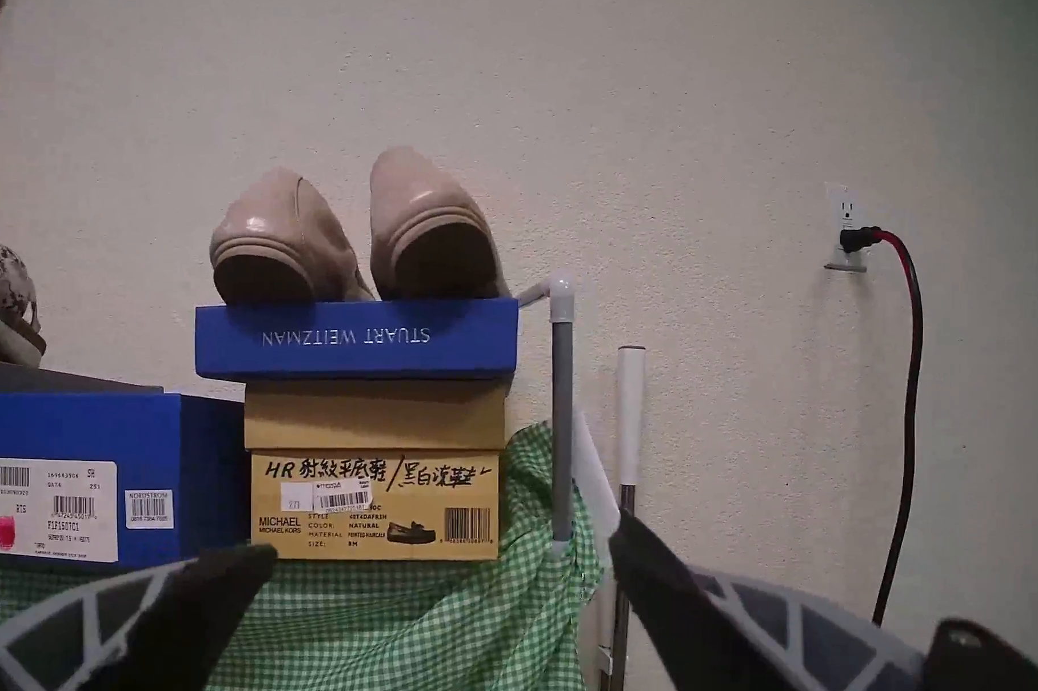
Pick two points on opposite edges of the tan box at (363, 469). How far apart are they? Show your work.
True size ≈ 14.0 cm
Endpoints: (250, 469), (499, 471)
Apparent size = √((499 − 250)² + (471 − 469)²) = 249 px
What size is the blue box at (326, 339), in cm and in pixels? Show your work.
True size ≈ 16.5 cm
Endpoints: (195, 340), (516, 338)
Apparent size = √((516 − 195)² + (340 − 338)²) = 321 px
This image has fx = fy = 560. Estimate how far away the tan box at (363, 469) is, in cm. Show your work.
Distance from the camera = focal length × true size / apparent size = 560 × 14.0 / 249 = 31.5 cm
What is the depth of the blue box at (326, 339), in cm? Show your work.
Distance from the camera = focal length × true size / apparent size = 560 × 16.5 / 321 = 28.8 cm
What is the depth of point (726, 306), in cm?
65.1
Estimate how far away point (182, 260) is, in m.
0.624
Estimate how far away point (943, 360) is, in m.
0.667
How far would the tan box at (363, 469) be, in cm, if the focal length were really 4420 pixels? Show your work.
Distance from the camera = focal length × true size / apparent size = 4420 × 14.0 / 249 = 248.5 cm
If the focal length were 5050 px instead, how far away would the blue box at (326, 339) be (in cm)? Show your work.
Distance from the camera = focal length × true size / apparent size = 5050 × 16.5 / 321 = 259.6 cm
